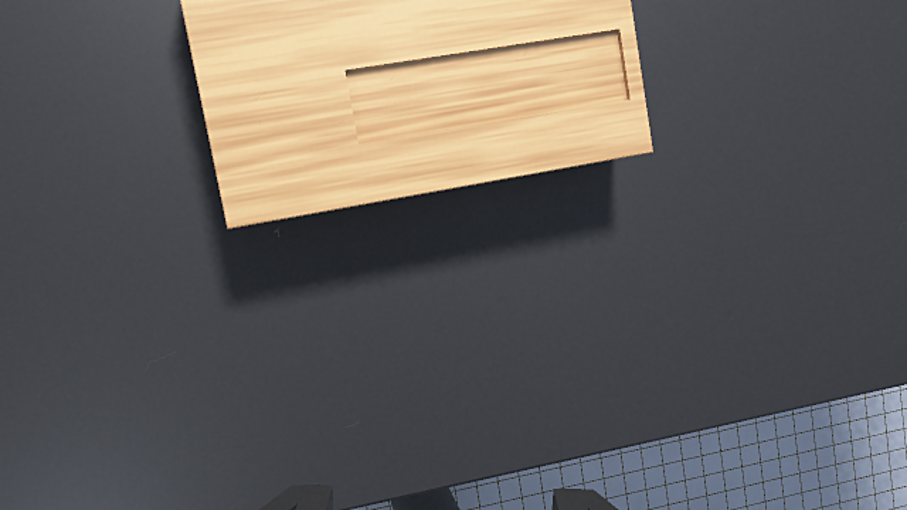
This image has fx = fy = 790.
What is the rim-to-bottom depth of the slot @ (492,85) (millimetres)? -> 3 mm
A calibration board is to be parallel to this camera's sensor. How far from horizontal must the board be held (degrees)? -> 12°
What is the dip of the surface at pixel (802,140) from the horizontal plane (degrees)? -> 0°
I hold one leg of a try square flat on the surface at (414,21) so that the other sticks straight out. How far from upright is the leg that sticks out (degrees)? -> 0°
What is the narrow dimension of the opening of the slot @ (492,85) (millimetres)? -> 29 mm
